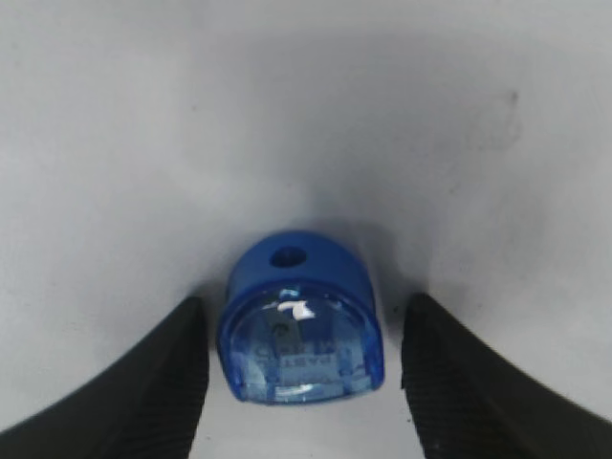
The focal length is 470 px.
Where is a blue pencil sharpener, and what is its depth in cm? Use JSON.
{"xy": [298, 338], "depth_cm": 10.1}
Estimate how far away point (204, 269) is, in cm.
11.3
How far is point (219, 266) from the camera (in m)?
0.113
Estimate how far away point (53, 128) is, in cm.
9.6
